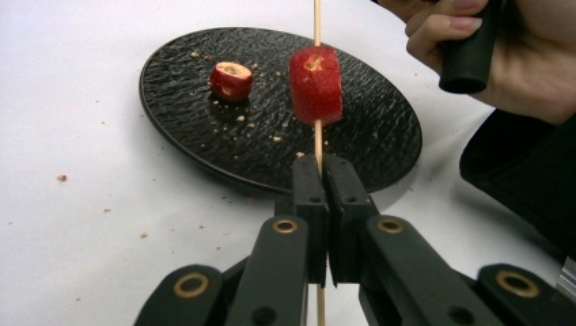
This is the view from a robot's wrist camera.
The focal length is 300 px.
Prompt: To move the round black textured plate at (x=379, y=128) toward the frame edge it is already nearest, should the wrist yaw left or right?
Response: left

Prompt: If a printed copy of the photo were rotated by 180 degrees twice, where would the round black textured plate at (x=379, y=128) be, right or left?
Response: right

